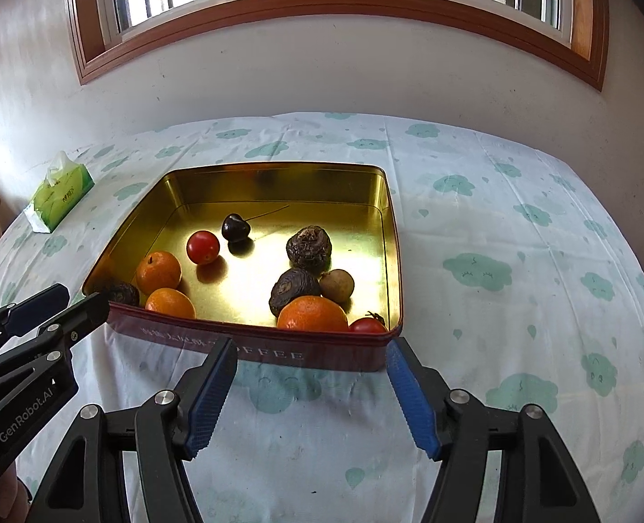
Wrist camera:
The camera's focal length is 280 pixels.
(1) From the camera, how far is the surface at <197, 415>? Use mm. A rough figure will do. Format: JSON
Solution: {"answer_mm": 63}
(2) Depth estimate for the surface at <144, 165>, please. Use mm. A rough figure will do. Format: JSON
Solution: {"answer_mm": 408}
(3) What is the depth value of the surface at <81, 343>? Use mm. A rough figure will do. Format: JSON
Solution: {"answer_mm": 177}
(4) Tell me the distance from the viewpoint to the surface at <335, 117>. Use mm. A rough figure will do. Format: JSON
Solution: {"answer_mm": 471}
(5) Tell me the distance between the surface at <313, 245> and the surface at <116, 127>. Use mm. A rough figure will do. Format: JSON
Solution: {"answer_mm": 919}
(6) I'd like the distance from the camera to the surface at <116, 127>. Use mm. A rough figure will do. Format: JSON
Solution: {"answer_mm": 661}
(7) Guess how far the surface at <137, 347> is from the lens. Use mm. A rough figure will do. Format: JSON
Solution: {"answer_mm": 181}
(8) Tell me how far into the scene the surface at <313, 245> sits, measured from the camera. Use mm. A rough figure will do. Format: JSON
Solution: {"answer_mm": 221}
